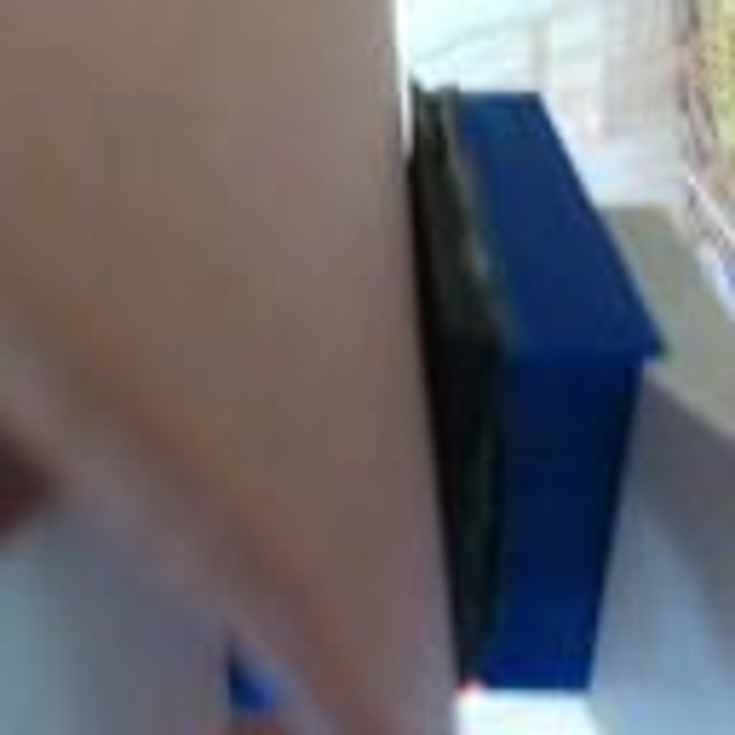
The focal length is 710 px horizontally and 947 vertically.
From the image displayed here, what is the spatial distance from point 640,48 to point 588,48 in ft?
0.055

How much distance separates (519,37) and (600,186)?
0.047 metres

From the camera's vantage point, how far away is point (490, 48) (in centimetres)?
21.5

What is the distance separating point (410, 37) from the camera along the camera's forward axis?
213 millimetres

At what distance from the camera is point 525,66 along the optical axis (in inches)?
8.56

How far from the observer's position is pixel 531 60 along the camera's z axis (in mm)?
217

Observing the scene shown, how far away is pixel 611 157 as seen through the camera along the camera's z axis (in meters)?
0.231

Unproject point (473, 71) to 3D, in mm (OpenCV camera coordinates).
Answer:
(32, -67, 218)

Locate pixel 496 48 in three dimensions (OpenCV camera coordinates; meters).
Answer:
(0.039, -0.072, 0.215)

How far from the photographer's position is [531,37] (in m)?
0.214

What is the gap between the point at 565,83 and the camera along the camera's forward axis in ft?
0.722

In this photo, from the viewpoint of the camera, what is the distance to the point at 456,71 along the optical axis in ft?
0.715

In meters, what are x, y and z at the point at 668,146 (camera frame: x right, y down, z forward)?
(0.097, -0.053, 0.232)

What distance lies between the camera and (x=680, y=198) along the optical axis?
0.780 feet
